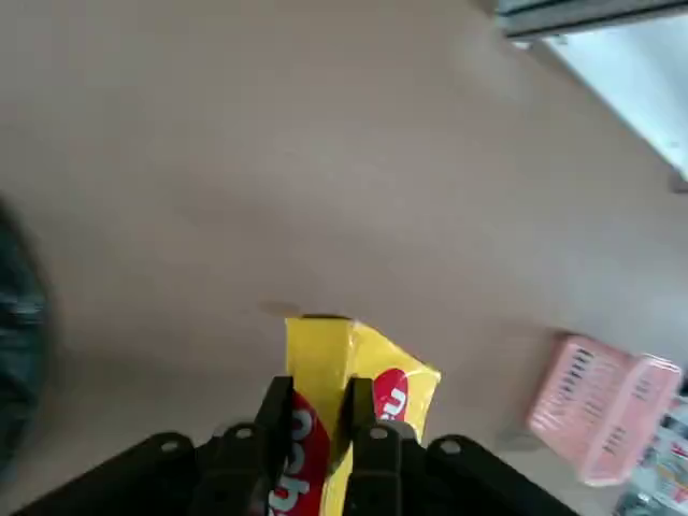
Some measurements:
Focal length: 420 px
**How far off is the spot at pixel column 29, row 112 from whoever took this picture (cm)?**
The spot at pixel column 29, row 112 has a depth from the camera of 35.2cm.

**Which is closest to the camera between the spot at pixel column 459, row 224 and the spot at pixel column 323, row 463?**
Weighing the spot at pixel column 459, row 224 against the spot at pixel column 323, row 463 for camera distance, the nearer is the spot at pixel column 323, row 463.

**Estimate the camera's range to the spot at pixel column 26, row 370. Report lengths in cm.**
Relative to the camera, the spot at pixel column 26, row 370 sits at a depth of 37.0cm.

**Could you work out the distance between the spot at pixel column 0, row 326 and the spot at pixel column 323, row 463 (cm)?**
Taking depth into account, the spot at pixel column 0, row 326 and the spot at pixel column 323, row 463 are 34.4cm apart.

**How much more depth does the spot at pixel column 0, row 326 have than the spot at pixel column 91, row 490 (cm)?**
The spot at pixel column 0, row 326 sits deeper in the scene than the spot at pixel column 91, row 490, by 25.3cm.

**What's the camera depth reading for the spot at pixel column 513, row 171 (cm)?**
The camera sees the spot at pixel column 513, row 171 at a depth of 65.2cm.

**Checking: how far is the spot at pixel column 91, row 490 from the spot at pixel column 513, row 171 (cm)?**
The spot at pixel column 91, row 490 and the spot at pixel column 513, row 171 sit about 67.6cm from each other.

